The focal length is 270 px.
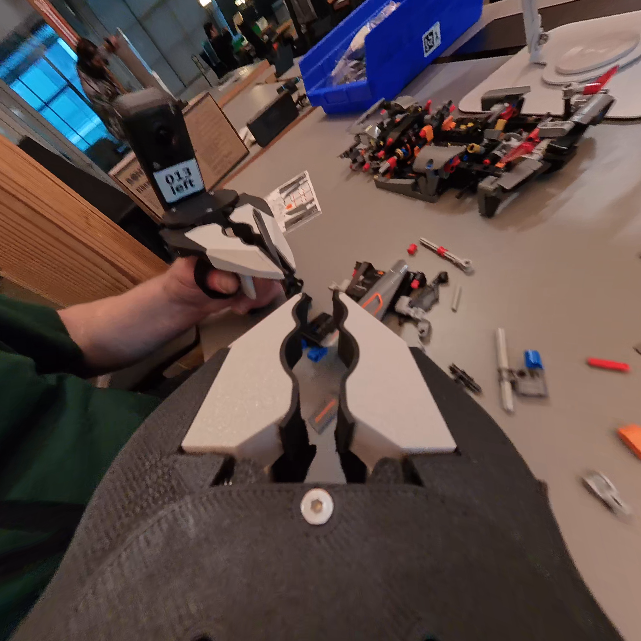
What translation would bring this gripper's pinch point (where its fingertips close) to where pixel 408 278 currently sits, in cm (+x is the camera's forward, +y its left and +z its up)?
(8.0, -7.5, 2.1)

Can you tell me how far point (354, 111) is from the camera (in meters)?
0.53

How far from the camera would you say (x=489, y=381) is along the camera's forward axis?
0.17 m

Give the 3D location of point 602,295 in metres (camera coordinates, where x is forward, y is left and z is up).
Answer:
(0.171, -0.179, 0.016)

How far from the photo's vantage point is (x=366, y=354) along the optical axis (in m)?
0.09

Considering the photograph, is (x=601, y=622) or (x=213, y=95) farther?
(x=213, y=95)

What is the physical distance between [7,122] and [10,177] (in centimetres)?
507.4

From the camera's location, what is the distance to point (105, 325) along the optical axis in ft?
1.15

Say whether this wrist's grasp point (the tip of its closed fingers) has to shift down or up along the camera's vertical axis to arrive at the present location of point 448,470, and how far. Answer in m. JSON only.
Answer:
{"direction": "down", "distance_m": 0.048}

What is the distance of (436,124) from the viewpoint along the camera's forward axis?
28.4cm

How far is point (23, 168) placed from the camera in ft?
1.68

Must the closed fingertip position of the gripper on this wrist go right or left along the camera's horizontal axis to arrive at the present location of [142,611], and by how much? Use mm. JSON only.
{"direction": "left", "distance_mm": 26}

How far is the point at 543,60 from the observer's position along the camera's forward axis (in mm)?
321

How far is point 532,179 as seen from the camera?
0.803 ft

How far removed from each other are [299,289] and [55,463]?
21.8cm

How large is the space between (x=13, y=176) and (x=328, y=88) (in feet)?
1.96

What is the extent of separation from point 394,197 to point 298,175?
0.815 ft

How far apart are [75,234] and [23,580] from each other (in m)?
0.59

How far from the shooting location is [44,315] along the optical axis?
340mm

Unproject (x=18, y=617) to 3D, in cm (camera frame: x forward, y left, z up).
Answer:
(14.6, 16.4, -16.1)

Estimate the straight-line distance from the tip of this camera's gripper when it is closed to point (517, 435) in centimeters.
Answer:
13.8

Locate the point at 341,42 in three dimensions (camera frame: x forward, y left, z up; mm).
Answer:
(560, -44, 578)

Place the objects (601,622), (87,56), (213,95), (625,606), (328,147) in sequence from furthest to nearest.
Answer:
(87,56) > (213,95) > (328,147) > (625,606) > (601,622)

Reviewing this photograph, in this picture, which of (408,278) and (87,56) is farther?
(87,56)

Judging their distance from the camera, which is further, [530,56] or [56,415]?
[530,56]

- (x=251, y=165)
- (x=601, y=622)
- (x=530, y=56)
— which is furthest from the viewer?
(x=251, y=165)

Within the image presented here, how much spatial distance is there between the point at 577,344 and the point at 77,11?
25.551 feet
